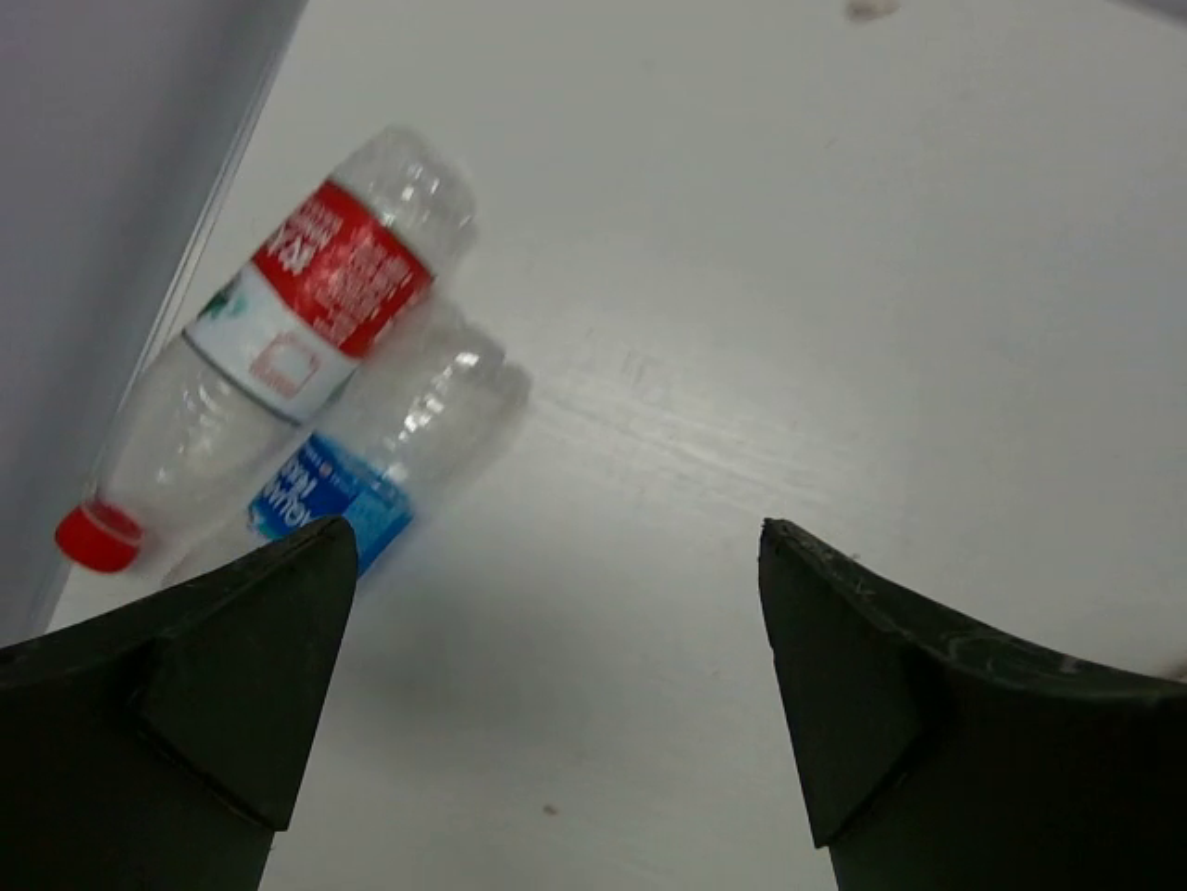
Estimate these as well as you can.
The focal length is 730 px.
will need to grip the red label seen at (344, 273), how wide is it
approximately 5.7 centimeters
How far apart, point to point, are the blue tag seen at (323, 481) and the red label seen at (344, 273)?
approximately 8.4 centimeters
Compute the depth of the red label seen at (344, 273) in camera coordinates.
approximately 29.5 centimeters
